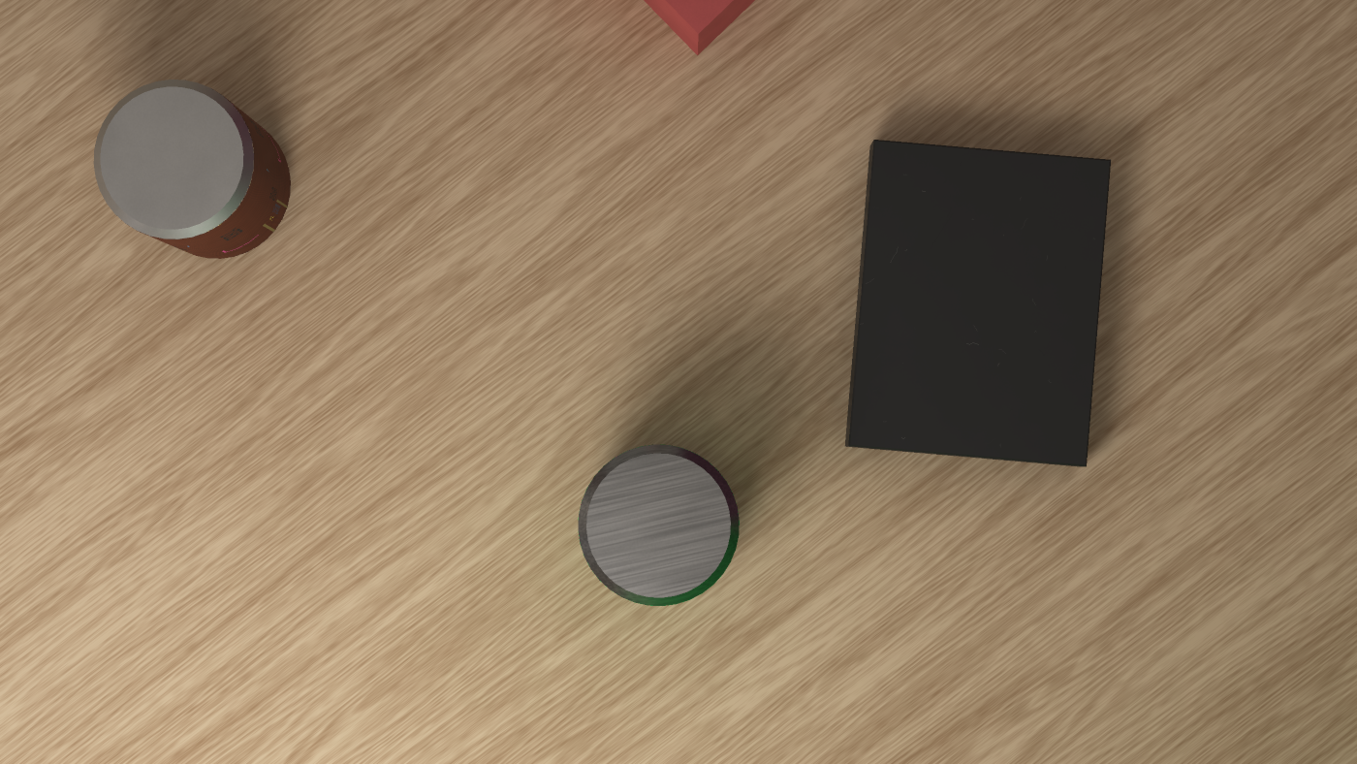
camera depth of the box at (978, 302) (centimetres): 115.8
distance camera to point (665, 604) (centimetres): 107.3
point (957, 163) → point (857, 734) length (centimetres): 29.0
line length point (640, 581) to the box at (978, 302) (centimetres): 22.8
